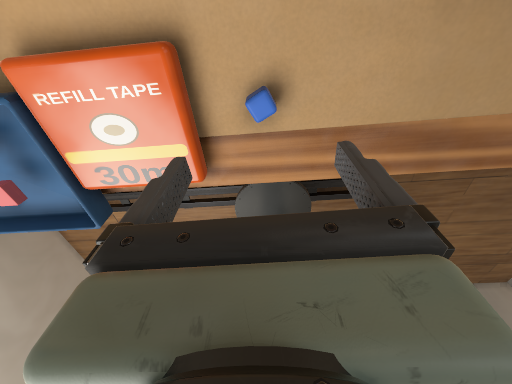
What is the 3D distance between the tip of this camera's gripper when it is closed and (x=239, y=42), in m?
0.20

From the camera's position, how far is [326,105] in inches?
12.36

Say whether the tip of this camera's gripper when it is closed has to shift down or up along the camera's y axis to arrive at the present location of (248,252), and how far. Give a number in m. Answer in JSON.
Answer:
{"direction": "down", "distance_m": 0.042}

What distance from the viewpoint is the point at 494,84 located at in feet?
0.96

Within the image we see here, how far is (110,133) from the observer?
0.31 metres

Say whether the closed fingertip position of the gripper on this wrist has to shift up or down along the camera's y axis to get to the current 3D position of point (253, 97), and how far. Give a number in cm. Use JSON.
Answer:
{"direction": "up", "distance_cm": 10.1}

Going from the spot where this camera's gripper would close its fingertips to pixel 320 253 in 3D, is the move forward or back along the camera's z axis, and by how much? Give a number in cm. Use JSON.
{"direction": "back", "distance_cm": 9.9}

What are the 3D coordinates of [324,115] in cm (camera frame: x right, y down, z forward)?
(10.4, -11.6, 32.2)

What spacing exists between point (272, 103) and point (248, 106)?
32mm

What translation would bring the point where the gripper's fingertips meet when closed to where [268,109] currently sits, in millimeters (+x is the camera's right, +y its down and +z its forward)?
(13, -88, 126)

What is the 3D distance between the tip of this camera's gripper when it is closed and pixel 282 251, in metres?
0.11

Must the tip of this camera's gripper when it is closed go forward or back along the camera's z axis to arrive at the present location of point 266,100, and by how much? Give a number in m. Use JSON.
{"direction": "forward", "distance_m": 0.119}

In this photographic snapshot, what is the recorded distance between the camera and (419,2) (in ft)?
0.80

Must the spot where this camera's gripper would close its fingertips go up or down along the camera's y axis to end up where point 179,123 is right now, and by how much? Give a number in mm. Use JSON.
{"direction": "up", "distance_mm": 72}

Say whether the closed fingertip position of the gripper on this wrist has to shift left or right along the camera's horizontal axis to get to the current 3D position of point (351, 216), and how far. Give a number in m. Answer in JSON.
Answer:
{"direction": "right", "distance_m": 0.030}

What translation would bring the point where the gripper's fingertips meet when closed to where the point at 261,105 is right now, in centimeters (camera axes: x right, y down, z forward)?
(0.4, -9.2, 12.3)

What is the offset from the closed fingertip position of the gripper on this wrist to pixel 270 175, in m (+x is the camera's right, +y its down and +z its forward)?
(0.023, -0.007, 0.230)

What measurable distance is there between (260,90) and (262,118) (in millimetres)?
35

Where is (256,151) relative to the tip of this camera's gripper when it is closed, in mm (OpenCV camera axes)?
(-3, -45, 202)
